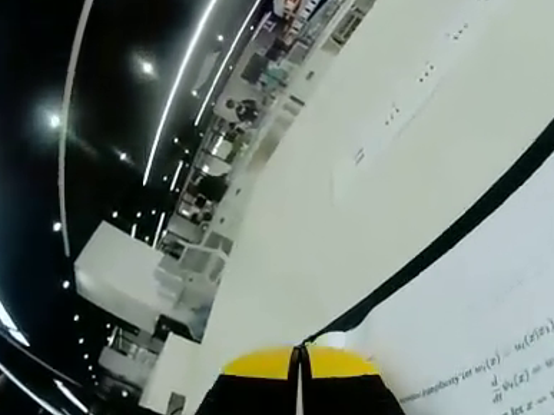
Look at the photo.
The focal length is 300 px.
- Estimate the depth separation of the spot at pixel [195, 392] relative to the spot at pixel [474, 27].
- 22.2 centimetres.
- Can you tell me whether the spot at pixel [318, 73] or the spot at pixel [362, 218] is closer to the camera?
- The spot at pixel [362, 218].
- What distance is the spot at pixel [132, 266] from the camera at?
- 405.5 centimetres.
